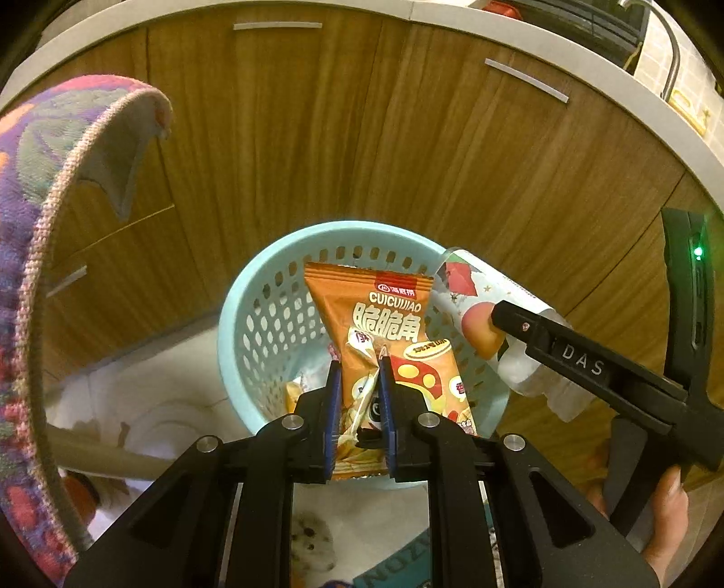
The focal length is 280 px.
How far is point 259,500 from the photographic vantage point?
47 mm

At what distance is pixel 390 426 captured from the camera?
0.079m

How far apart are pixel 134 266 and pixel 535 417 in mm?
892

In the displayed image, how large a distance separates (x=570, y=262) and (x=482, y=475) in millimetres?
393

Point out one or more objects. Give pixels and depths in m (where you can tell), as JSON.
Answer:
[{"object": "orange snack packet", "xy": [385, 326], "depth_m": 0.134}, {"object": "floral cloth", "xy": [40, 225]}]

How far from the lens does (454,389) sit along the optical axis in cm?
12.7

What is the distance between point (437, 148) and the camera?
44.9 cm

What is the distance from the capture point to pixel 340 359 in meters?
0.117

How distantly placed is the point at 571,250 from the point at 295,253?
0.378 metres

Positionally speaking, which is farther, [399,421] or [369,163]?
[369,163]

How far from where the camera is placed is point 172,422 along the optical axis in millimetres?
538

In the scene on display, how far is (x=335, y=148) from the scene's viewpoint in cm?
52.4

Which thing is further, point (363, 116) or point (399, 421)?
point (363, 116)

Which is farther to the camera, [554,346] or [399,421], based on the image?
[554,346]

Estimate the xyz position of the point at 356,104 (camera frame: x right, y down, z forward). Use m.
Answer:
(-0.011, -0.389, 0.458)

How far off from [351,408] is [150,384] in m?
0.772

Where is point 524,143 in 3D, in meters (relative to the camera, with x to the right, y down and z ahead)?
(0.238, -0.228, 0.311)

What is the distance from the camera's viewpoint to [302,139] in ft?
1.523
